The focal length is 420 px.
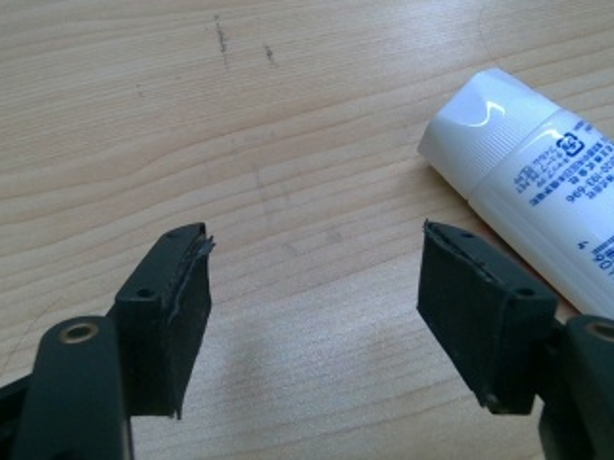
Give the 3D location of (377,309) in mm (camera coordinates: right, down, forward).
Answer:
(23, 26, 141)

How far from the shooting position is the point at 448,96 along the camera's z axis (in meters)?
0.184

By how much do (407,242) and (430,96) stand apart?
7.2 centimetres

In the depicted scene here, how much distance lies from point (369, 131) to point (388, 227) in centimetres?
4.5

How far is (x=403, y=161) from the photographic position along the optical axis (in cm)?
16.8

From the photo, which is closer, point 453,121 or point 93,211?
point 453,121

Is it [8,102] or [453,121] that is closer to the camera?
[453,121]

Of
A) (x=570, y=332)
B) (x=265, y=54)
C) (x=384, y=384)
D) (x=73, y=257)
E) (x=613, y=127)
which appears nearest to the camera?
(x=570, y=332)

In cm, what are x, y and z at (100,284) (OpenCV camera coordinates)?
(-7.5, 2.0, 14.6)

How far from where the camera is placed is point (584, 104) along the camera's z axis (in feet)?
0.593

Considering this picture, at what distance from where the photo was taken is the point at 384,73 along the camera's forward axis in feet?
0.627

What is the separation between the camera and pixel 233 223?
156mm

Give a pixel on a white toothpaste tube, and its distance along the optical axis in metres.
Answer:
[574, 196], 0.121 metres

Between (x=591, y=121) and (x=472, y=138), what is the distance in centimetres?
7.9

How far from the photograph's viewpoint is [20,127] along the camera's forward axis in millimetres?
182

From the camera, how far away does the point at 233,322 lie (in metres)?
0.139

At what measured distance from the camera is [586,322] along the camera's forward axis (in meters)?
0.069

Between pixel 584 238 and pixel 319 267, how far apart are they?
0.077 meters
